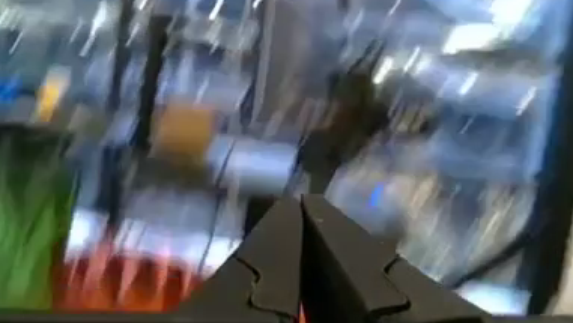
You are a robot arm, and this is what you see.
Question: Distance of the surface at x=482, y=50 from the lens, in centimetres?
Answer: around 298.0 cm

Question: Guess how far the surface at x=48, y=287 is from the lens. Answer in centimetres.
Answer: around 27.7 cm

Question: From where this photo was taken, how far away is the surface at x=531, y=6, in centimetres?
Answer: around 300.2 cm

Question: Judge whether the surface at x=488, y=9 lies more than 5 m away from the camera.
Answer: no

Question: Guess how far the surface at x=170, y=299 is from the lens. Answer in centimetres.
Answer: around 29.8 cm

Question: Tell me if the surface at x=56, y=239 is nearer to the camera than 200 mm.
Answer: no

